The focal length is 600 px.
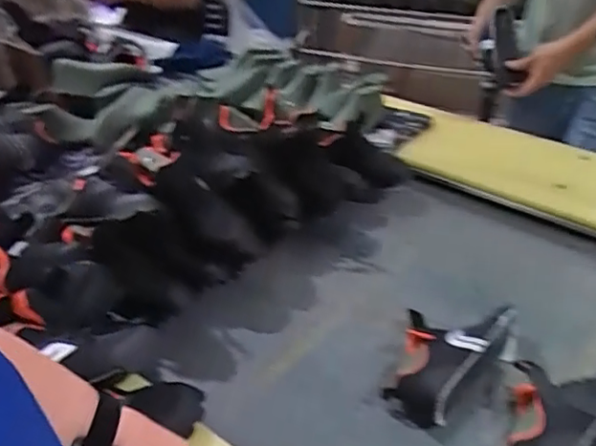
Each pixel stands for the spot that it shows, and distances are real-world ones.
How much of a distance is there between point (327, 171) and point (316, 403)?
1.554ft

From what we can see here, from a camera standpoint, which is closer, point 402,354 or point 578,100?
point 402,354

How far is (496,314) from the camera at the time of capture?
0.852 meters

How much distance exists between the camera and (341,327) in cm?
93.9

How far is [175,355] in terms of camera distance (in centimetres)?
89.4

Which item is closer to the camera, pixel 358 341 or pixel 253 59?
pixel 358 341

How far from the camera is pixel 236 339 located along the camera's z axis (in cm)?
94.0

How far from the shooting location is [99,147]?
140.1 cm

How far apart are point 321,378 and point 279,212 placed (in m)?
0.314

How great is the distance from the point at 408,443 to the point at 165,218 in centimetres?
50.3

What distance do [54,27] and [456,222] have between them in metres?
1.307

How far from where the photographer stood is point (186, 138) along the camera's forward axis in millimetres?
1069

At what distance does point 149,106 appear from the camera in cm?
143.6

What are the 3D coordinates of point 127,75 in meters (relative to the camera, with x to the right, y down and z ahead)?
(-0.434, -0.376, 1.547)

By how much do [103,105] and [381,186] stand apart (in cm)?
72.8

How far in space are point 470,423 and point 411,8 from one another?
6.338 feet

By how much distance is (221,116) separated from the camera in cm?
113.4

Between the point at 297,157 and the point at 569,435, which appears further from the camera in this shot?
the point at 297,157

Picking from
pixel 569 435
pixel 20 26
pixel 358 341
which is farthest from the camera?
pixel 20 26

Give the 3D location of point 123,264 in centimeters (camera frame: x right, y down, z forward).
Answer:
(-27.1, 6.4, 93.7)

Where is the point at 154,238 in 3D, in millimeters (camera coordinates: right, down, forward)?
(-232, 25, 972)

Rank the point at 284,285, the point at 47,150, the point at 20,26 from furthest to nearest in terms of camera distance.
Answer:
the point at 20,26 → the point at 47,150 → the point at 284,285

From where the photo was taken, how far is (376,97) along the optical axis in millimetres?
1393
